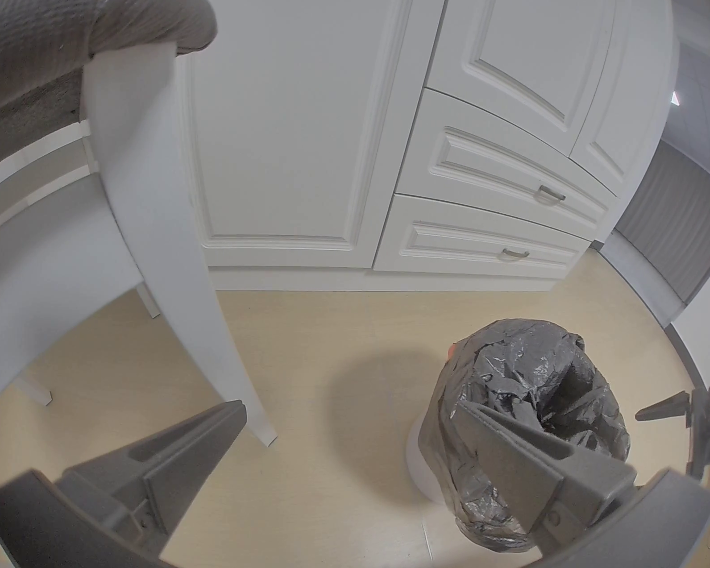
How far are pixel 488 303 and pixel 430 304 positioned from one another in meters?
0.21

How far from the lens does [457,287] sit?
0.64 meters

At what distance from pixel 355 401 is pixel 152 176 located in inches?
16.16

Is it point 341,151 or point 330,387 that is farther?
point 330,387

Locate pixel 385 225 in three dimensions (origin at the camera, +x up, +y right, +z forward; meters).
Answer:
(0.115, 0.060, 0.441)

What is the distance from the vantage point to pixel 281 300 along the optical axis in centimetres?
51.4

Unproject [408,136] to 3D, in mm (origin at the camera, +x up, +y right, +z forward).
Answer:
(235, 85, 328)

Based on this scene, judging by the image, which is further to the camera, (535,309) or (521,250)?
(535,309)

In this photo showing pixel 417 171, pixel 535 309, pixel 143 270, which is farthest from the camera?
pixel 535 309

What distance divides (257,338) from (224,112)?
1.297 feet

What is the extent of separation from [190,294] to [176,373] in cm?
39.5

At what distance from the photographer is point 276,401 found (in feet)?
1.15

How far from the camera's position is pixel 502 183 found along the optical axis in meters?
0.41

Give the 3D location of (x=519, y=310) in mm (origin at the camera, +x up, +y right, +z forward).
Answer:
(-82, 528, 647)

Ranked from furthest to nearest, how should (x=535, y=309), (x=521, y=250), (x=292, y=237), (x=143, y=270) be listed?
(x=535, y=309), (x=521, y=250), (x=292, y=237), (x=143, y=270)

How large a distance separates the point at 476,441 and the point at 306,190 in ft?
1.27

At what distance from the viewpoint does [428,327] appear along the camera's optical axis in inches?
21.07

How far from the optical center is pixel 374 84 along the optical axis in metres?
0.27

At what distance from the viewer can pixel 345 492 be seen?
26.5cm

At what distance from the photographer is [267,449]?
290 mm

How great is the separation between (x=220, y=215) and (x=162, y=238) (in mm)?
363

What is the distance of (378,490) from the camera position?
0.897ft

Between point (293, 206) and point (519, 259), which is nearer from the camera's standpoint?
point (293, 206)
